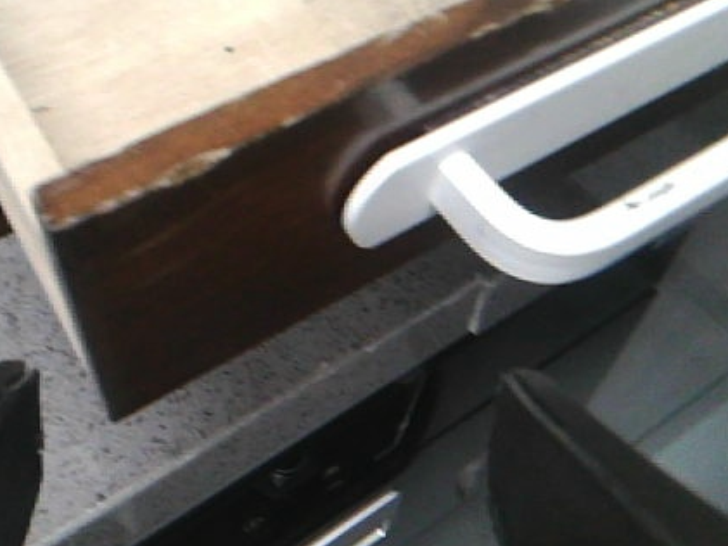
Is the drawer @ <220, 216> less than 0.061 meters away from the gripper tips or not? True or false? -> true
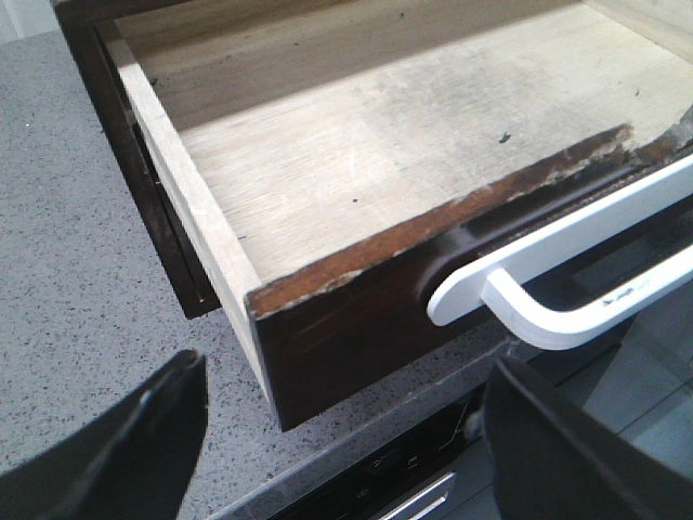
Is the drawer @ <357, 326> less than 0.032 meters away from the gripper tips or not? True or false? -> false
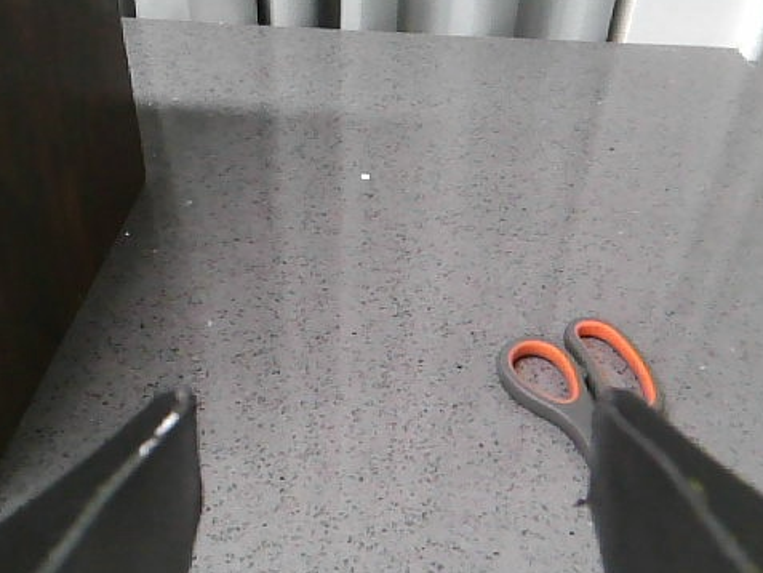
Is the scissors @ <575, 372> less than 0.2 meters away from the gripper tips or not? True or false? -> false
